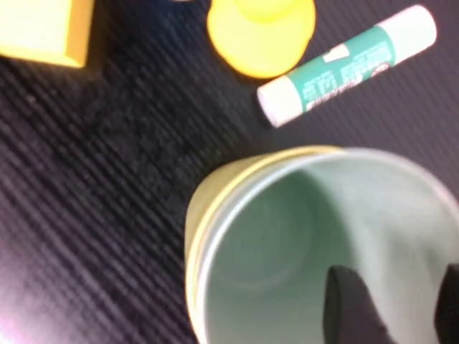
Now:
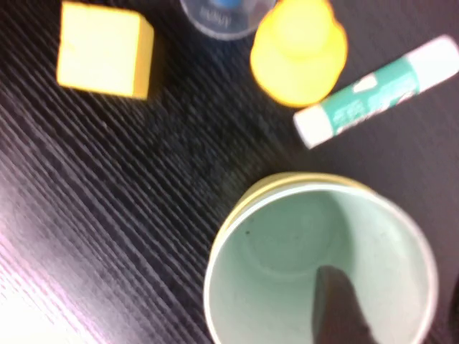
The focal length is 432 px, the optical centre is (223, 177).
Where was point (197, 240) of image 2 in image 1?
[146, 238]
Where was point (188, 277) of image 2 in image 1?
[135, 284]
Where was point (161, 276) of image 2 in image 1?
[101, 284]
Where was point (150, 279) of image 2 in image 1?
[87, 288]
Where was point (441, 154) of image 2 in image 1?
[415, 136]
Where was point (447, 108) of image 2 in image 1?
[421, 85]
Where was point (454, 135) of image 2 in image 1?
[428, 116]
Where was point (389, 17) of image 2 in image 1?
out of view
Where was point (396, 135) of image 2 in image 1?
[369, 114]
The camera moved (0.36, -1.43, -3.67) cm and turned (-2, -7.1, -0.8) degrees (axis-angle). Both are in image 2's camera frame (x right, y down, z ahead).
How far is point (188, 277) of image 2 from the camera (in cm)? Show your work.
In image 1: (135, 284)
Lens distortion: small
With the camera's turn undone = (135, 284) rotated by (2, 7.1, 0.8) degrees = (189, 266)
Parallax in y = 266 - 277 = -11 px
Pixels from centre = 266 - 177 = 89 px
Depth = (focal length × move down - pixels from centre × move ahead) / parallax = (432 × (-1.43) - 89 × (-3.67)) / (-11) = (-617.76 - (-326.63)) / (-11) = -291.13 / (-11) = 26.5 cm
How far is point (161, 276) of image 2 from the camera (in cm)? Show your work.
In image 1: (101, 284)
Lens distortion: small
With the camera's turn undone = (101, 284) rotated by (2, 7.1, 0.8) degrees = (157, 264)
Parallax in y = 264 - 276 = -12 px
Pixels from centre = 264 - 177 = 87 px
Depth = (focal length × move down - pixels from centre × move ahead) / parallax = (432 × (-1.43) - 87 × (-3.67)) / (-12) = (-617.76 - (-319.29)) / (-12) = -298.47 / (-12) = 24.9 cm
